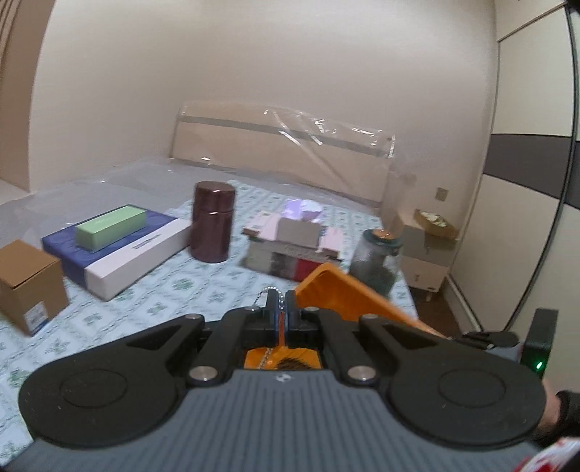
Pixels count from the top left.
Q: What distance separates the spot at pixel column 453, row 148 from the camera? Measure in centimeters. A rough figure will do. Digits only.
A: 156
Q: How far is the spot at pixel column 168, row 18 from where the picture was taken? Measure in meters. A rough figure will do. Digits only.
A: 1.27
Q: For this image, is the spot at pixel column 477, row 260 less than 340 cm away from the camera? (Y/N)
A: Y
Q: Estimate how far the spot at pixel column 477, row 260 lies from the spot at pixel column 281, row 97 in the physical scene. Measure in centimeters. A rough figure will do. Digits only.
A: 171
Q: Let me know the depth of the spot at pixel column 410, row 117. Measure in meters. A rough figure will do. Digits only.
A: 1.58
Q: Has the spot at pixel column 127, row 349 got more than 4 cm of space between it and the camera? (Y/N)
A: Y
